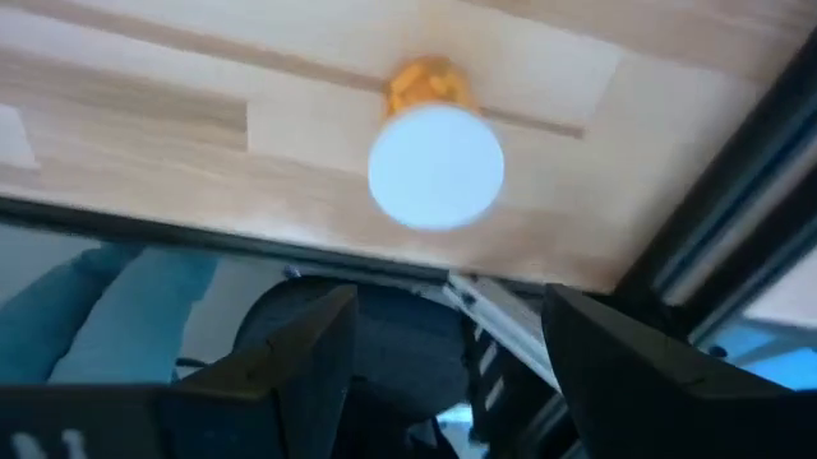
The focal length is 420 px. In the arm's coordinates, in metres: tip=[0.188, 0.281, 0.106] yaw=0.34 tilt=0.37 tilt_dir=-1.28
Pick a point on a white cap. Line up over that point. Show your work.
White cap: at (435, 160)
Where the gripper would land: (446, 202)
Gap right in the picture ≈ -0.004 m
Gap up in the picture ≈ 0.015 m
Picture right, in the arm's axes = (cos(yaw), sin(yaw)) = (cos(0.34), sin(0.34)) = (0.943, 0.333)
Picture up, in the arm's axes = (-sin(yaw), cos(yaw)) = (-0.333, 0.943)
Move = gap right × picture right + gap up × picture up = -0.004 × (0.943, 0.333) + 0.015 × (-0.333, 0.943) = (-0.009, 0.013) m
Target = tip + move = (0.188, 0.281) + (-0.009, 0.013) = (0.179, 0.294) m
Length of the move = √((-0.009)² + 0.013²) = 0.016 m
Lined up before the move (within 0.02 m)? 0.016 < 0.02, so yes
